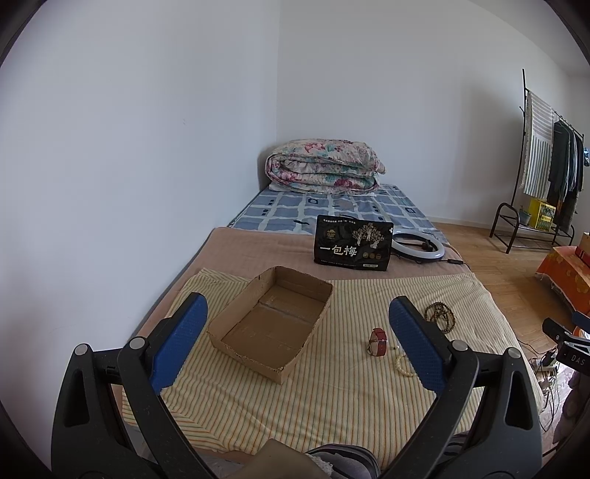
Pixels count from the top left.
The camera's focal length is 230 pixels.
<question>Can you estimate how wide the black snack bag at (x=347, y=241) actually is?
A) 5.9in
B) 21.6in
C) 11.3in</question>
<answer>A</answer>
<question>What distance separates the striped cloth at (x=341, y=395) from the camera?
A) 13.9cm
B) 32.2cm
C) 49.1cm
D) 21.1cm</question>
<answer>B</answer>
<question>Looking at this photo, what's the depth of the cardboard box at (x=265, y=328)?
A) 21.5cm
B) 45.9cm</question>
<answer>B</answer>
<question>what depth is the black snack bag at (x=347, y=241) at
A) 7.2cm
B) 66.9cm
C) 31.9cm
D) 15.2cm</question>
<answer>B</answer>
